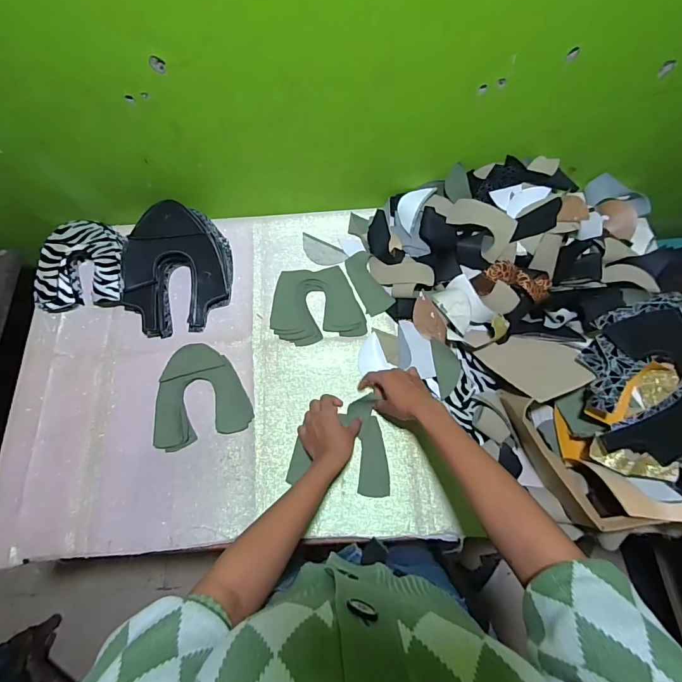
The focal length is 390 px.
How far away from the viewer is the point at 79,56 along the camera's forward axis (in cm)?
46.9

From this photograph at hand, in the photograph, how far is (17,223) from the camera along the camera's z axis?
2.602 feet

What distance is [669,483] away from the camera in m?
0.581

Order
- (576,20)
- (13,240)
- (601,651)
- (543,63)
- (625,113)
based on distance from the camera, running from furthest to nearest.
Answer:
(13,240)
(625,113)
(543,63)
(576,20)
(601,651)

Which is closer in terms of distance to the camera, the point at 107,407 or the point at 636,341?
the point at 636,341

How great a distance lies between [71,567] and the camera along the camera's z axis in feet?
4.253

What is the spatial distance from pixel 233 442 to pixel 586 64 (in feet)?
2.546

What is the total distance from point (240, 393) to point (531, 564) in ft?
1.549

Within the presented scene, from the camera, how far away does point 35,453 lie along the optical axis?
65.6cm

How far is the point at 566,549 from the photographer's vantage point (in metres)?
0.384

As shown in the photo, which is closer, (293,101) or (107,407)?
(293,101)

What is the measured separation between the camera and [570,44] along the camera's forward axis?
51.5cm

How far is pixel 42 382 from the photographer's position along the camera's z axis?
0.688 meters

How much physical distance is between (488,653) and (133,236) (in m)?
0.762

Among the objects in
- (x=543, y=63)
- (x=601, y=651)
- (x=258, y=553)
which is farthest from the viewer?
(x=543, y=63)

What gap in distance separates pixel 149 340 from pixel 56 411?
19.5cm

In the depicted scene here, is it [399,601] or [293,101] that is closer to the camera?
[399,601]

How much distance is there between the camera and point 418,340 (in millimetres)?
719

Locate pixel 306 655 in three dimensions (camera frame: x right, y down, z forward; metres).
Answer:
(-0.022, 0.181, 0.246)

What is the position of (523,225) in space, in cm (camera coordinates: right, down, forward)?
(31.2, -20.5, 68.9)

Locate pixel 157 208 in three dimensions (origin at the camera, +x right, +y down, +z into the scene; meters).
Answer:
(-0.345, -0.252, 0.701)

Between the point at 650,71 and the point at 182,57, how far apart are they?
667 mm

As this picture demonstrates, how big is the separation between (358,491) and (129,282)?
0.549 metres
